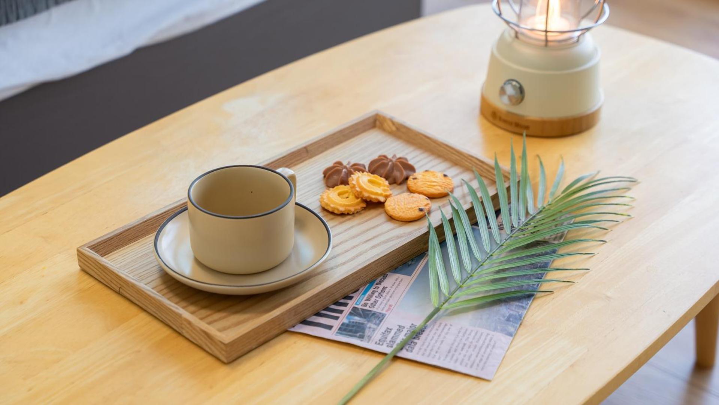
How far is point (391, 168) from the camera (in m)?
1.070
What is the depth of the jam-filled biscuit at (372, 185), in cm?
102.5
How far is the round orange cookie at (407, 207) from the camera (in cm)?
99.6
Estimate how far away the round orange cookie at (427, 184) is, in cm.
104.8
